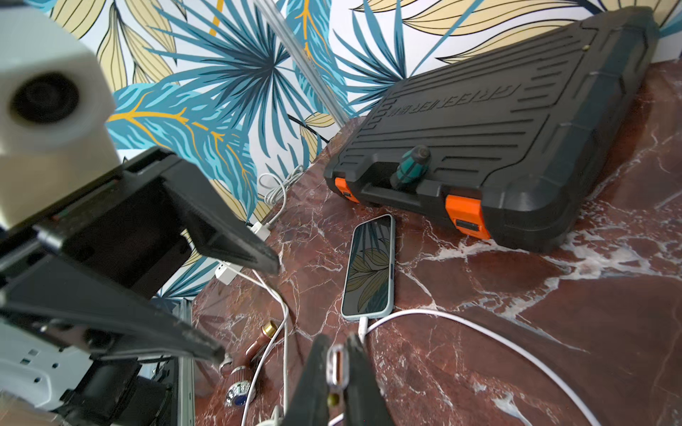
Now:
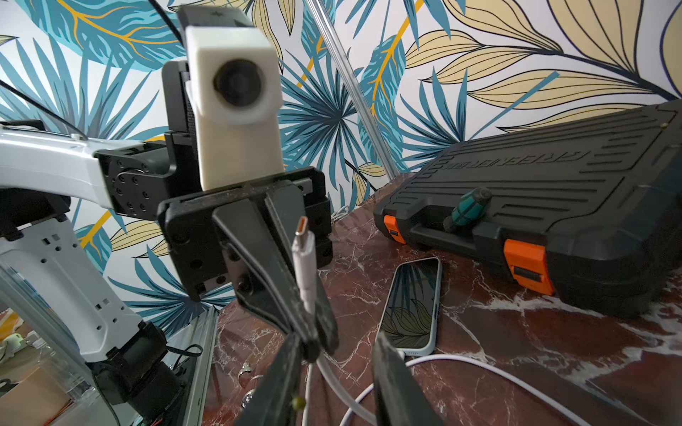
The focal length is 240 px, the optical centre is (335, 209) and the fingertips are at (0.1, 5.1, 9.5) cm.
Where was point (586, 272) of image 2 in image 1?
[515, 222]
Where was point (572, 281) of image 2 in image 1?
[504, 230]
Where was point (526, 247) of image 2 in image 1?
[464, 201]
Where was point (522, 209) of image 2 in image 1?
[460, 161]
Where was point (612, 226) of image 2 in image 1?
[537, 175]
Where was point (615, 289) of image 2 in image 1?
[538, 233]
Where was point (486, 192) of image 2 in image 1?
[424, 151]
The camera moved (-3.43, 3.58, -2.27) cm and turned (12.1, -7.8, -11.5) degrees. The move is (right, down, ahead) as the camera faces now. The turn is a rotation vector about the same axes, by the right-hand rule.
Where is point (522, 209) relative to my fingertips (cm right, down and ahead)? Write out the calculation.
In image 1: (460, 161)
Lens distortion: small, but non-square pixels can throw off triangulation
Depth by eye ≈ 26.3 cm
Right of the camera = (x − centre x) × depth ÷ focal length = (522 − 335) × 26.3 ÷ 240 = 20.5 cm
Down from the camera = (y − centre y) × depth ÷ focal length = (209 − 209) × 26.3 ÷ 240 = 0.0 cm
From the fingertips = (right, down, depth) − fingertips = (20.5, 0.0, 26.3) − (0.1, 5.1, 9.5) = (20.4, -5.1, 16.8) cm
Would closing now pinch that exact spot? no
